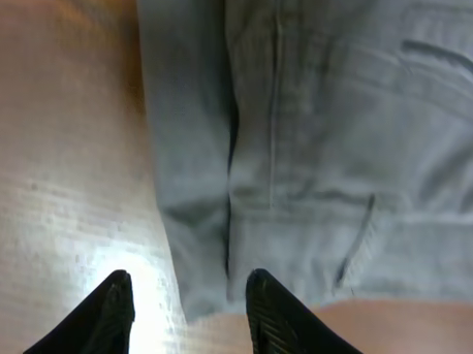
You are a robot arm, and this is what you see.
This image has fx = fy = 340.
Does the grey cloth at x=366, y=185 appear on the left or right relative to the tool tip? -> right
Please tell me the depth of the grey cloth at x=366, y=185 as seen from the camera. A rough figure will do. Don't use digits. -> seventeen centimetres
